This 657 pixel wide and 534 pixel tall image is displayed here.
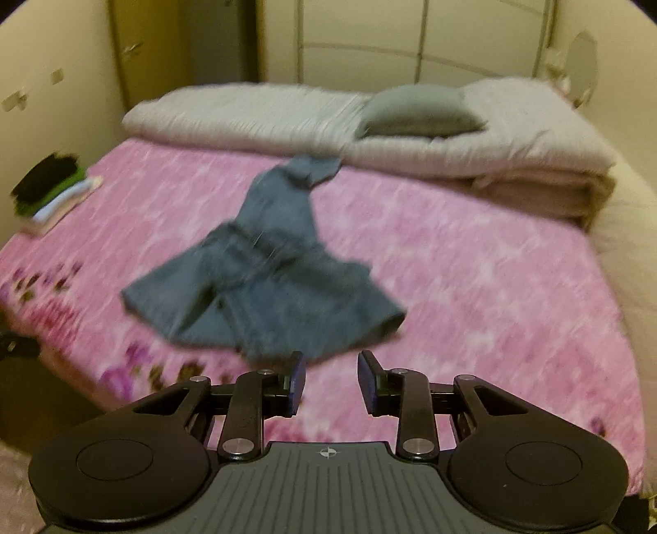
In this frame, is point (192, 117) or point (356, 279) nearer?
point (356, 279)

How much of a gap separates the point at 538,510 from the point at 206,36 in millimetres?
4124

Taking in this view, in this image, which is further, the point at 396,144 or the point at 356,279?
the point at 396,144

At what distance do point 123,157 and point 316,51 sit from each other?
5.245 ft

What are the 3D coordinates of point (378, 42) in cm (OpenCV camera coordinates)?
(35.2, -170.9, 165.2)

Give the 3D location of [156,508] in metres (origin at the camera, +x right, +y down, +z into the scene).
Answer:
(-0.029, 0.038, 0.036)

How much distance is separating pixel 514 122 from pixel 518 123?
14 mm

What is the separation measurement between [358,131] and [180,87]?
88.85 inches

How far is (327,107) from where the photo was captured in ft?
3.599

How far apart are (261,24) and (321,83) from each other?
2.329 feet

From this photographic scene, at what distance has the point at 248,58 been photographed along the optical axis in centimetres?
273.2

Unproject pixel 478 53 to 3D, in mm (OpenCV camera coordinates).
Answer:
(1046, -1627, 1504)

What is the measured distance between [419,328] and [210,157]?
0.924 meters

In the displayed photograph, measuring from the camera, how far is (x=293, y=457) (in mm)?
56

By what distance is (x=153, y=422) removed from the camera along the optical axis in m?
0.062

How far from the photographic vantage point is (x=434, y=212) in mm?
823

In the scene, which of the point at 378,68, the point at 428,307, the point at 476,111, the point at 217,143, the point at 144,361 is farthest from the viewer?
the point at 378,68

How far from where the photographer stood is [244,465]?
0.174ft

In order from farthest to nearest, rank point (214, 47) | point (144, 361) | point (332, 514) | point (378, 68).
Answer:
point (214, 47) > point (378, 68) > point (144, 361) > point (332, 514)

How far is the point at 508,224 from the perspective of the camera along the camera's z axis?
0.812 m

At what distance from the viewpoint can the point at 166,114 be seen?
105.5 centimetres

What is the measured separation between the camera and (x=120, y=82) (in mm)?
1477
